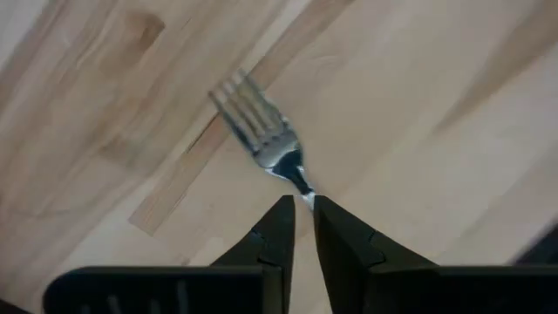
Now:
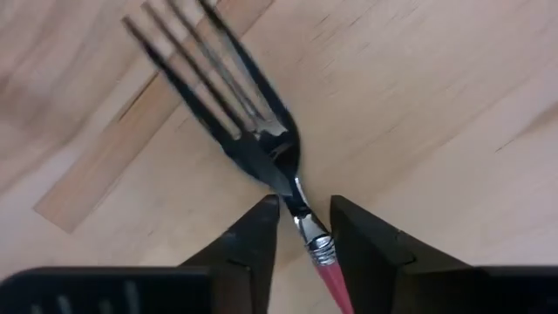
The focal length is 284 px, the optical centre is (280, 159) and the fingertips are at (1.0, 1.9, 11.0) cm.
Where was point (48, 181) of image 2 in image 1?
[138, 200]
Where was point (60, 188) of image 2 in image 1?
[146, 204]
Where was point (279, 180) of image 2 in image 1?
[289, 171]
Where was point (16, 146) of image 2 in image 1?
[118, 180]
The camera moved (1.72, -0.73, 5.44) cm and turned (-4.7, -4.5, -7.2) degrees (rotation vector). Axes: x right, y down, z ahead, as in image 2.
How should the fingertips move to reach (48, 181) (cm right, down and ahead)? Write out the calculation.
Match in image 1: (138, 200)
Lens distortion: small
Corrected for the turn = (138, 200) rotated by (4.7, 4.5, 7.2) degrees = (163, 160)
Parallax in x = 163 - 48 = 115 px
Pixels from centre = 163 - 280 = -117 px
Depth = (focal length * move right - pixels from centre * move ahead) / parallax = (284 * 1.72 - (-117) * 5.44) / 115 = (488.48 - (-636.48)) / 115 = 1124.96 / 115 = 9.8 cm
Right of the camera ~ -8.1 cm
Down from the camera ~ 0.8 cm
Offset = (right, down, depth) - fingertips = (-8.1, 0.8, 9.8) - (1.0, 1.9, 11.0) = (-9.1, -1.1, -1.2) cm
Would closing now pinch that exact spot? no
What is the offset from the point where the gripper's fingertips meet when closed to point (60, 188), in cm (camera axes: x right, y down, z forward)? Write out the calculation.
Match in image 1: (146, 204)
Lens distortion: small
Corrected for the turn = (146, 204) rotated by (4.7, 4.5, 7.2) degrees = (170, 164)
Parallax in x = 170 - 60 = 110 px
Pixels from centre = 170 - 280 = -110 px
Depth = (focal length * move right - pixels from centre * move ahead) / parallax = (284 * 1.72 - (-110) * 5.44) / 110 = (488.48 - (-598.4)) / 110 = 1086.88 / 110 = 9.9 cm
Right of the camera = (x - centre x) * depth / focal length = (60 - 280) * 9.9 / 284 = -7.7 cm
Down from the camera = (y - centre y) * depth / focal length = (188 - 159) * 9.9 / 284 = 1.0 cm
Offset = (right, down, depth) - fingertips = (-7.7, 1.0, 9.9) - (1.0, 1.9, 11.0) = (-8.7, -0.9, -1.1) cm
Would closing now pinch that exact spot? no
